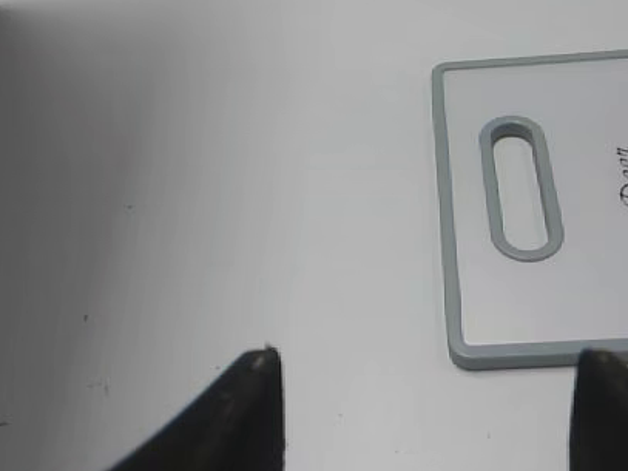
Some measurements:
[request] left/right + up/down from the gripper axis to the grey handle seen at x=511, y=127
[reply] right 5.8 centimetres / down 4.8 centimetres
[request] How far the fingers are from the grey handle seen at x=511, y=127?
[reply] 37.0 centimetres
